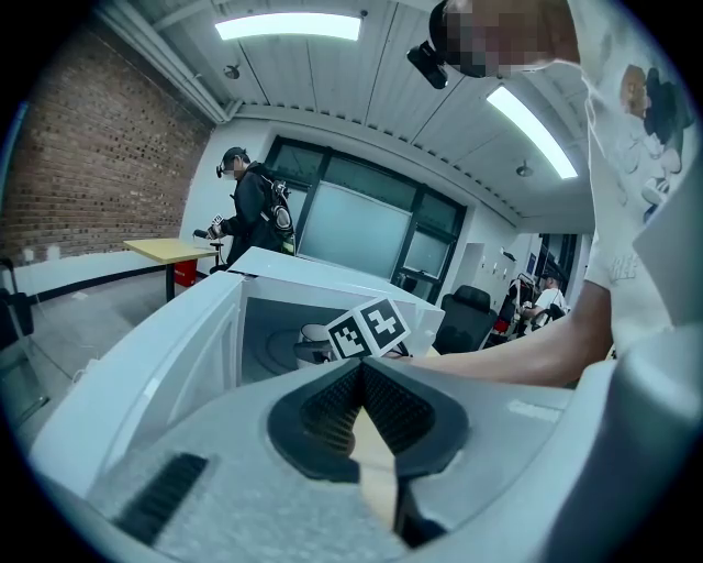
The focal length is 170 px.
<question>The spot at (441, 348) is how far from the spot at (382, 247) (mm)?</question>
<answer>Around 1725mm.</answer>
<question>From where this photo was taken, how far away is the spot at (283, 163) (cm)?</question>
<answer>It's roughly 223.6cm from the lens.</answer>
